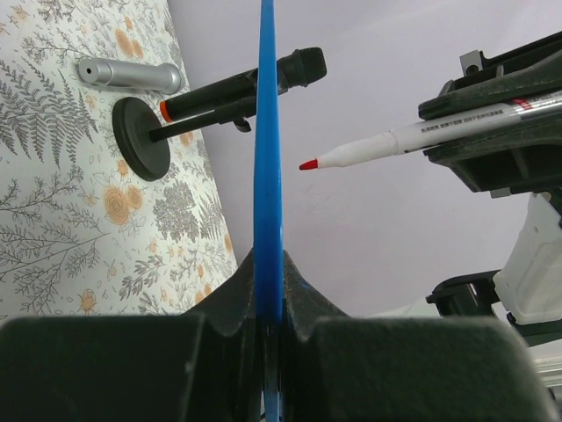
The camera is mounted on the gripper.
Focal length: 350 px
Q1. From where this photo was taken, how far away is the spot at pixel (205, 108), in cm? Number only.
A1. 49.2

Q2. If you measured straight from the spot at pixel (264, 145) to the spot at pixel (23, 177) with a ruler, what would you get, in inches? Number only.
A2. 10.6

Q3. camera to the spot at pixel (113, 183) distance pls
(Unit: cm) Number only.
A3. 39.4

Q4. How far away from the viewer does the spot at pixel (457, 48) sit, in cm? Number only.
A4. 69.4

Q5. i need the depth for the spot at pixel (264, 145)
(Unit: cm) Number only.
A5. 9.5

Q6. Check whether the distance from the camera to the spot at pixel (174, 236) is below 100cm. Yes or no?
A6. Yes.

